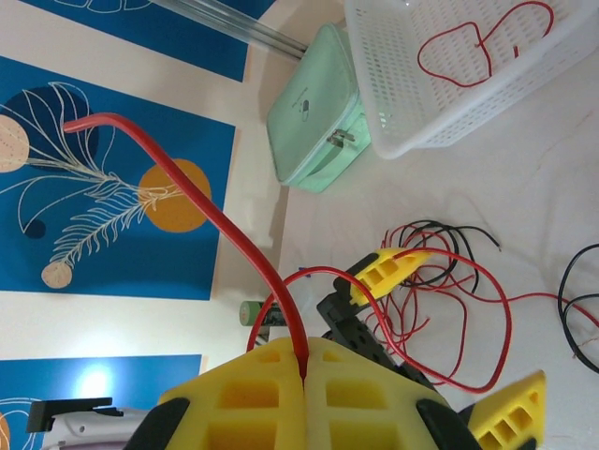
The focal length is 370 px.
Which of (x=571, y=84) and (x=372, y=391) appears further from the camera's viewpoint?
(x=571, y=84)

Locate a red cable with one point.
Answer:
(235, 237)

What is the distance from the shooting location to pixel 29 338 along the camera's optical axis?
0.670m

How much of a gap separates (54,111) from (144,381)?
56.7 cm

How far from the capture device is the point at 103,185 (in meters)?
0.730

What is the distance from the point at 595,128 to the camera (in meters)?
0.357

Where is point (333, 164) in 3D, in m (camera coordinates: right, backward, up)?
(0.064, -0.652, 0.107)

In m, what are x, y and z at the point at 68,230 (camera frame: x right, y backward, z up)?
(-0.440, -0.701, -0.010)

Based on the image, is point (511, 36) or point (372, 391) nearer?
point (372, 391)

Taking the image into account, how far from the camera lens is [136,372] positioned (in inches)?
30.09

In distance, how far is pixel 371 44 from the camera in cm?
54.8

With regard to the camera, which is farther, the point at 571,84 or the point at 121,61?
the point at 121,61

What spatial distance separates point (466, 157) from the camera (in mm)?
475

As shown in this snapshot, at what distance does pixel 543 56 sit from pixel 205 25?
73.6 cm

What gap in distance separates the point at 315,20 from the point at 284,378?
2.982 ft

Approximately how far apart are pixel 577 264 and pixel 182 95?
766mm

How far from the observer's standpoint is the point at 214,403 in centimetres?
6.3

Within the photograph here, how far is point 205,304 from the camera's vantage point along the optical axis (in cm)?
84.0
